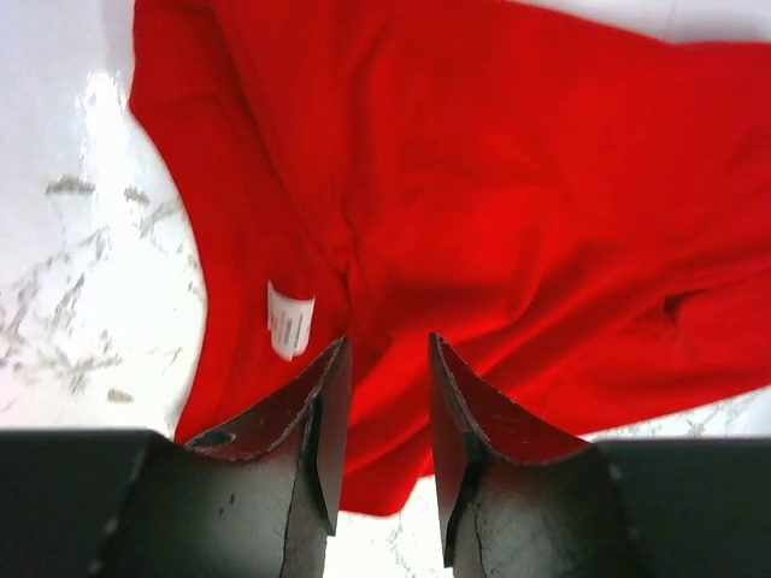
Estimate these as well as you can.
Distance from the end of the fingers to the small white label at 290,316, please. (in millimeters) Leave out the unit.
57
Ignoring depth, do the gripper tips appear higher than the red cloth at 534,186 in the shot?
no
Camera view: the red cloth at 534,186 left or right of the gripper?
right
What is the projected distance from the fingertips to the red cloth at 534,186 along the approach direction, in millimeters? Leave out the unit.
88
